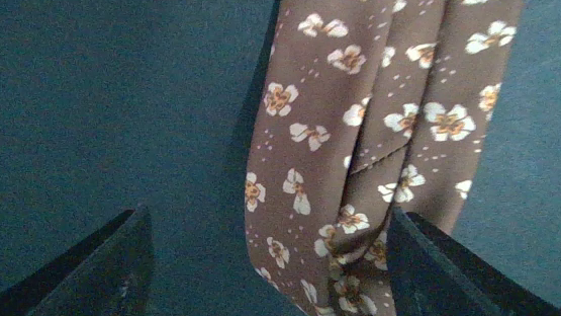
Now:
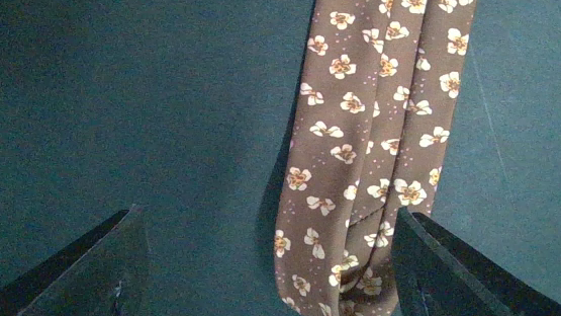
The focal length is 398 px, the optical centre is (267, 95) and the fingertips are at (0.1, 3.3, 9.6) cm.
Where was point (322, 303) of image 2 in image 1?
[305, 280]
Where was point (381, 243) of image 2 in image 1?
[403, 197]
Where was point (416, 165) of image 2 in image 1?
[461, 81]
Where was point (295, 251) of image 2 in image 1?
[271, 203]
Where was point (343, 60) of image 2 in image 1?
out of view
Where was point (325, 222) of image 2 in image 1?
[315, 160]
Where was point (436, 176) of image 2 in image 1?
[491, 98]
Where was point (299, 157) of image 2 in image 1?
[282, 68]
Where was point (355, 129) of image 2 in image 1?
[366, 23]
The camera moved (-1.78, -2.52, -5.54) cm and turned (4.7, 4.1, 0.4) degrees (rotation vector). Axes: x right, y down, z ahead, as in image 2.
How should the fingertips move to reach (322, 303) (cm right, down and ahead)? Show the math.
Same point in image 1: (305, 280)
Lens distortion: small
With the camera's turn undone = (305, 280) rotated by (-4.7, -4.1, -0.4) degrees = (279, 320)
Parallax in x = 279 - 322 = -43 px
Pixels from centre = 279 - 267 = 12 px
Depth = (focal length × move right - pixels from centre × move ahead) / parallax = (398 × (-1.78) - 12 × (-5.54)) / (-43) = (-708.44 - (-66.48)) / (-43) = -641.96 / (-43) = 14.9 cm
Right of the camera = (x - centre x) × depth / focal length = (322 - 267) × 14.9 / 398 = 2.1 cm
Down from the camera = (y - centre y) × depth / focal length = (303 - 95) × 14.9 / 398 = 7.8 cm
From the fingertips = (right, down, depth) - fingertips = (2.1, 7.8, 14.9) - (0.1, 3.3, 9.6) = (2.0, 4.5, 5.3) cm
Is that point where the fingertips would close? no
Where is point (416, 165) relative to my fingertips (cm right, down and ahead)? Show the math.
Same point in image 1: (461, 81)
Lens distortion: small
With the camera's turn undone = (461, 81) rotated by (-4.7, -4.1, -0.4) degrees = (427, 112)
Parallax in y = 112 - 165 = -53 px
Pixels from centre = 112 - 95 = 17 px
Depth = (focal length × move down - pixels from centre × move ahead) / parallax = (398 × (-2.52) - 17 × (-5.54)) / (-53) = (-1002.96 - (-94.18)) / (-53) = -908.78 / (-53) = 17.1 cm
Right of the camera = (x - centre x) × depth / focal length = (416 - 267) × 17.1 / 398 = 6.4 cm
Down from the camera = (y - centre y) × depth / focal length = (165 - 95) × 17.1 / 398 = 3.0 cm
From the fingertips = (right, down, depth) - fingertips = (6.4, 3.0, 17.1) - (0.1, 3.3, 9.6) = (6.3, -0.3, 7.5) cm
Is that point where the fingertips would close? no
